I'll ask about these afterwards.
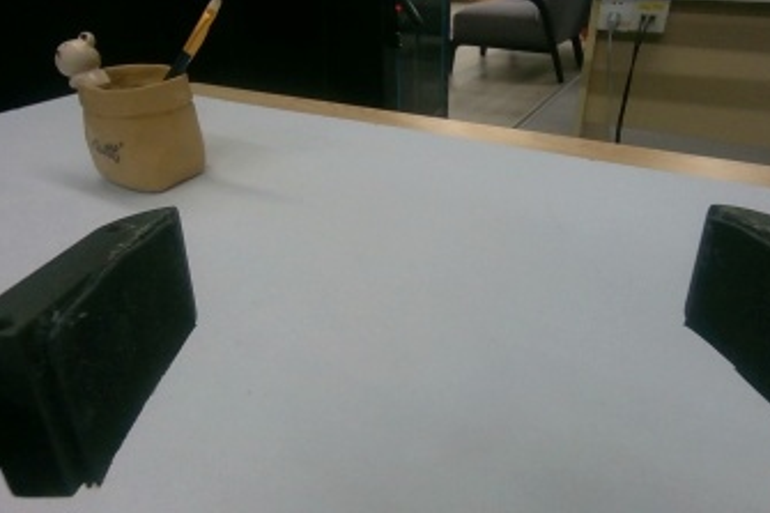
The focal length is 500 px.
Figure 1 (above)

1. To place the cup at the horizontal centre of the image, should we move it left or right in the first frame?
right
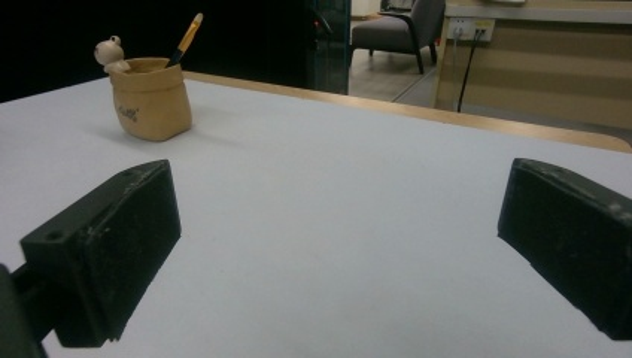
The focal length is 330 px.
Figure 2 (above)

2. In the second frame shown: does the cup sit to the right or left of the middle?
left
